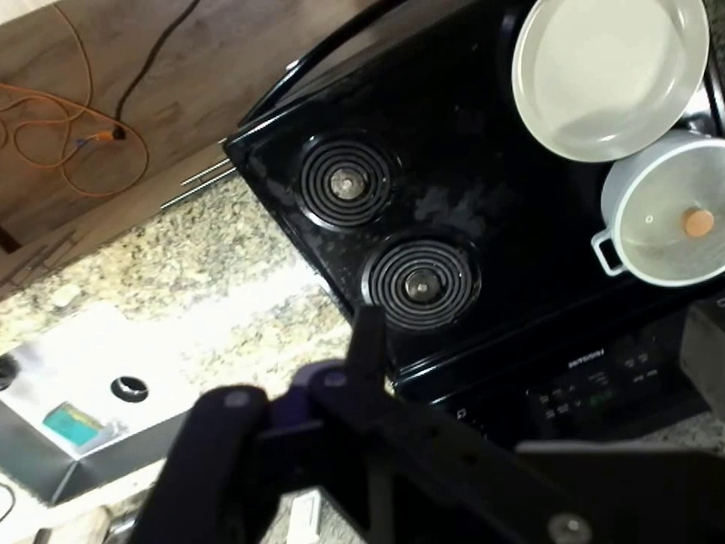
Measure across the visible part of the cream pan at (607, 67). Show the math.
True size ≈ 29.7 cm
Edges: (513, 81), (699, 81)
Size in pixels = 699 - 513 = 186 px
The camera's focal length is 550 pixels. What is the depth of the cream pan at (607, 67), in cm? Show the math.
Depth = focal length × true size / size in pixels = 550 × 29.7 / 186 = 87.8 cm
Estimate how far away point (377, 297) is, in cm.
104.8
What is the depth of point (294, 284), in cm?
109.4
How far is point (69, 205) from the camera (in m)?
1.832
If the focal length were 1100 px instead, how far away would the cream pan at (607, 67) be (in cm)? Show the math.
Depth = focal length × true size / size in pixels = 1100 × 29.7 / 186 = 175.6 cm
